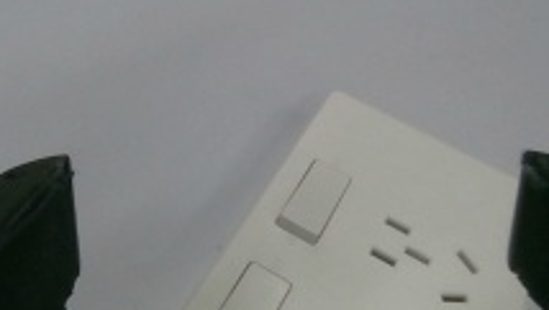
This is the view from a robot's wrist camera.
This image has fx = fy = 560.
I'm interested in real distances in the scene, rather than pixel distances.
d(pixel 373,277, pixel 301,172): 4cm
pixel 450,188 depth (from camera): 19cm
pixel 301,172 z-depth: 18cm
